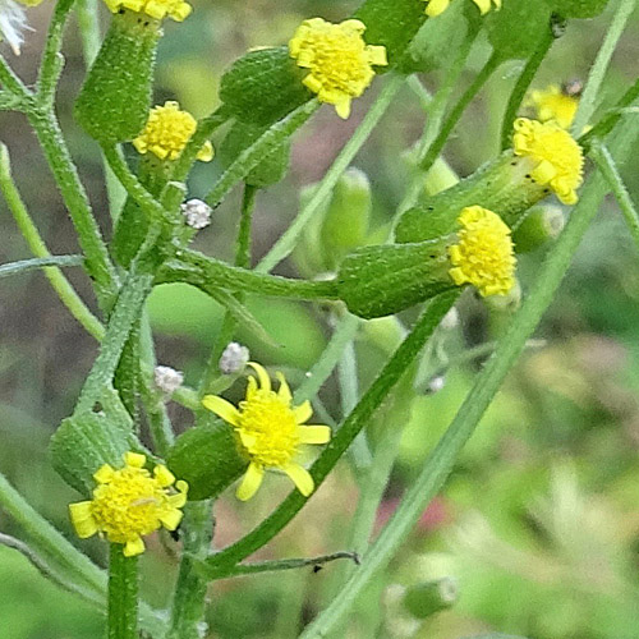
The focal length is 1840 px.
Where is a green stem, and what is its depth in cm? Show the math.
Location: (341, 436)
Edges: (214, 574), (456, 290)
Size in the image = √((456 - 214)² + (574 - 290)²) = 373 px
Actual size ≈ 2.2 cm
Distance = focal length × actual size / size in the image = 1840 × 2.2 / 373 = 10.9 cm
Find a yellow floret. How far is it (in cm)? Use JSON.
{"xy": [336, 60], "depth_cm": 11.0}
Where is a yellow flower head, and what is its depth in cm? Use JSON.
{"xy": [270, 431], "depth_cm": 10.9}
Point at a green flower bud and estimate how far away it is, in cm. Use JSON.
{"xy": [120, 79], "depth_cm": 10.7}
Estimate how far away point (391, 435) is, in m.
0.129
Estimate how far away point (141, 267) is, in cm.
10.7
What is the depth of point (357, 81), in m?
0.111
